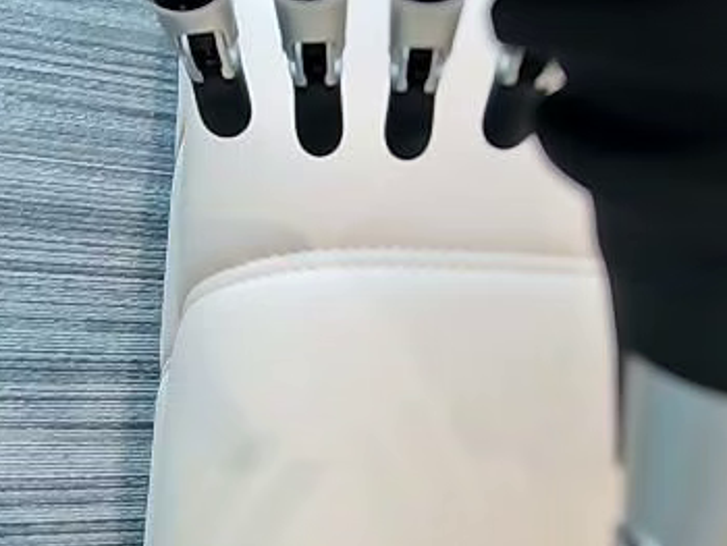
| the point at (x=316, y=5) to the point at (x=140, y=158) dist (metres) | 0.61 |
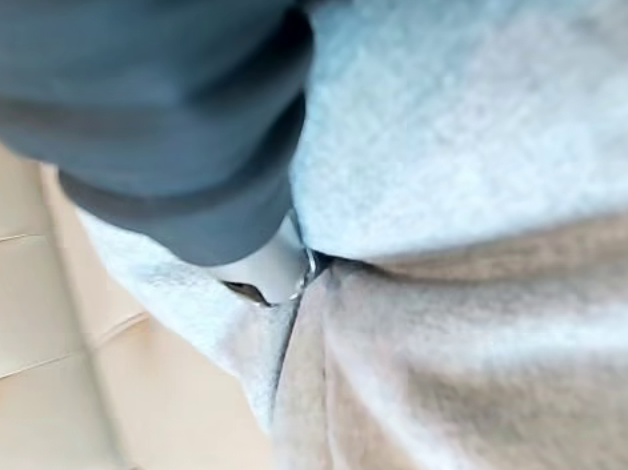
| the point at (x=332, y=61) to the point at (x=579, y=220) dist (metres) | 0.05 |
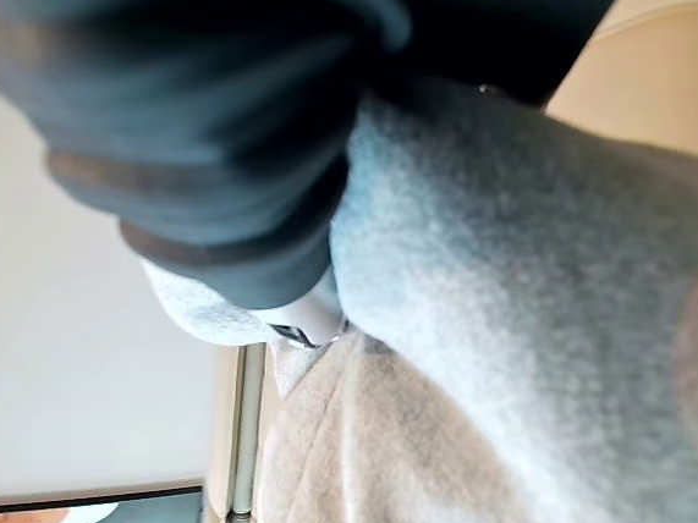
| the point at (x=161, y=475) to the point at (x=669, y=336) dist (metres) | 1.31 |
